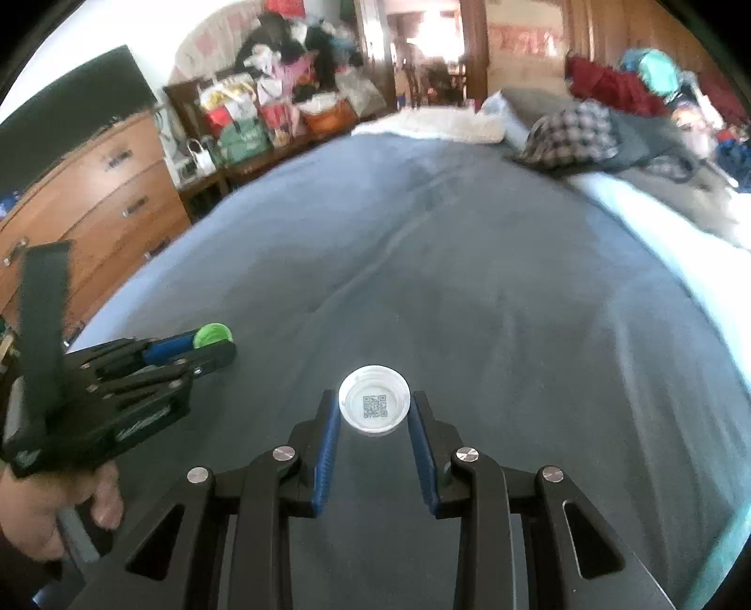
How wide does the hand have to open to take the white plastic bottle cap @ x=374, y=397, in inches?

For the white plastic bottle cap @ x=374, y=397, the width is 1.2 inches.

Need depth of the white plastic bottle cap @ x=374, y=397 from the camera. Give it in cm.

The white plastic bottle cap @ x=374, y=397 is at a depth of 12.0 centimetres.

